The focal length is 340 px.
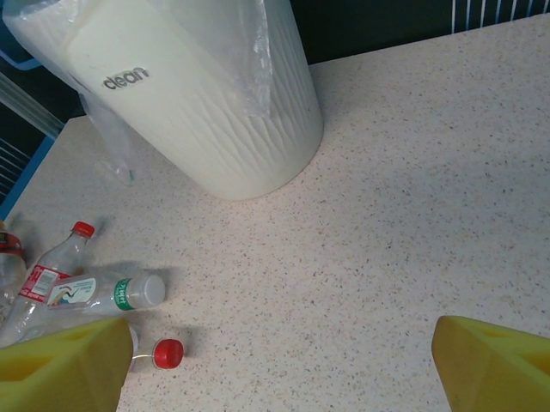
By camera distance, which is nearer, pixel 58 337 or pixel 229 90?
pixel 58 337

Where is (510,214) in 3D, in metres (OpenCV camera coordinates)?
(0.235, 0.005, 0.334)

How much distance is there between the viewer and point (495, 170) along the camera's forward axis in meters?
0.363

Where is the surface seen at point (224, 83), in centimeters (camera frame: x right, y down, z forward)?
(-4.7, -11.4, 30.4)

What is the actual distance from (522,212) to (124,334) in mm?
374

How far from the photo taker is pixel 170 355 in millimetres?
355

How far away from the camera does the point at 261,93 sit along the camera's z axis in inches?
12.16

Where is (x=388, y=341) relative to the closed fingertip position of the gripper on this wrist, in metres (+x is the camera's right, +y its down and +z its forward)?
(0.105, 0.091, 0.225)

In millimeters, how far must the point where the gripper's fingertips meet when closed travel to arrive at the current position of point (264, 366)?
288

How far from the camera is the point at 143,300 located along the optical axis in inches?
16.07

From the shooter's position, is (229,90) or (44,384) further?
(229,90)

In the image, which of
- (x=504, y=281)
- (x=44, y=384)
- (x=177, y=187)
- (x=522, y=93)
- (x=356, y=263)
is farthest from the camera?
(x=177, y=187)

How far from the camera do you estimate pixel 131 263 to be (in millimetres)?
502

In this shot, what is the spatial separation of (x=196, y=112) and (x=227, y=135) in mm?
45

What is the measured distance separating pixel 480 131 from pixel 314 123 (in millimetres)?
199

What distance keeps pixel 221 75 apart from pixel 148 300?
278 millimetres

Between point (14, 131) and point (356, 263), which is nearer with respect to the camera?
point (356, 263)

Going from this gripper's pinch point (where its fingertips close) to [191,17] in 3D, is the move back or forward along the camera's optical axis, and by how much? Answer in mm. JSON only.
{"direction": "forward", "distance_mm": 161}

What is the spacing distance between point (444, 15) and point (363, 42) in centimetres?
11.8

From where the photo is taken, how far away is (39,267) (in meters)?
0.482

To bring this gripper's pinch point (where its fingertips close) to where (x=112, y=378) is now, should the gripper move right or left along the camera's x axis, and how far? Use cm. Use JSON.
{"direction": "left", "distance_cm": 4.2}

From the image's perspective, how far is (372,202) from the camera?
40.0 centimetres

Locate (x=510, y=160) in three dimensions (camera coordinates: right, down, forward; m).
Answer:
(0.255, -0.053, 0.362)

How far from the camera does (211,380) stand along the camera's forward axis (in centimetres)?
36.3

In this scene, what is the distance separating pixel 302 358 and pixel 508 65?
44.0cm

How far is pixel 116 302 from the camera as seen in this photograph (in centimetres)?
41.6

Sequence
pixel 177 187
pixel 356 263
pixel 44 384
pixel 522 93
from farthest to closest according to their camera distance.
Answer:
pixel 177 187, pixel 522 93, pixel 356 263, pixel 44 384
